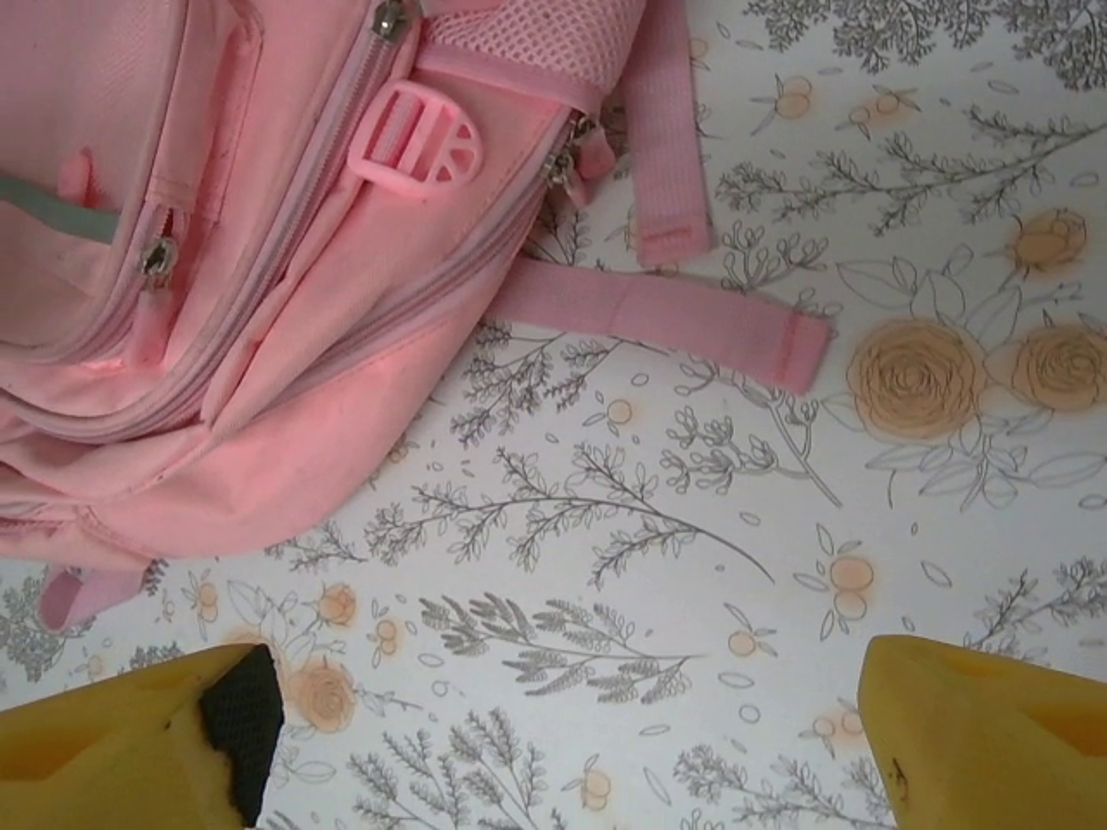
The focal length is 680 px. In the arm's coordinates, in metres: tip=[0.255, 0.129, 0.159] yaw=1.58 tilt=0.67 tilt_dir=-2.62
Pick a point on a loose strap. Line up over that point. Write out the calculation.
Loose strap: pixel (666, 315)
Going straight down, the gripper lands at: (719, 569)
Offset right in the picture ~ -0.013 m
Offset up in the picture ~ 0.089 m
Picture right, in the arm's axes = (cos(yaw), sin(yaw)) = (cos(1.58), sin(1.58)) = (-0.009, 1.000)
Picture up, in the arm's axes = (-sin(yaw), cos(yaw)) = (-1.000, -0.009)
Move = offset right * picture right + offset up * picture up = -0.013 * (-0.009, 1.000) + 0.089 * (-1.000, -0.009) = (-0.089, -0.014) m
Goal = tip + move = (0.255, 0.129) + (-0.089, -0.014) = (0.166, 0.115) m
Length of the move = sqrt((-0.089)**2 + (-0.014)**2) = 0.090 m
Lined up already (within 0.02 m)? 0.090 >= 0.02, so no
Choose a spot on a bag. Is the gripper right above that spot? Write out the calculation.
Bag: pixel (210, 312)
Going straight down, the gripper lands at: (719, 569)
Offset right in the picture ~ -0.144 m
Offset up in the picture ~ 0.085 m
Picture right, in the arm's axes = (cos(yaw), sin(yaw)) = (cos(1.58), sin(1.58)) = (-0.009, 1.000)
Picture up, in the arm's axes = (-sin(yaw), cos(yaw)) = (-1.000, -0.009)
Move = offset right * picture right + offset up * picture up = -0.144 * (-0.009, 1.000) + 0.085 * (-1.000, -0.009) = (-0.084, -0.145) m
Goal = tip + move = (0.255, 0.129) + (-0.084, -0.145) = (0.171, -0.016) m
Length of the move = sqrt((-0.084)**2 + (-0.145)**2) = 0.168 m
Lined up (within 0.02 m)? 0.168 >= 0.02, so no
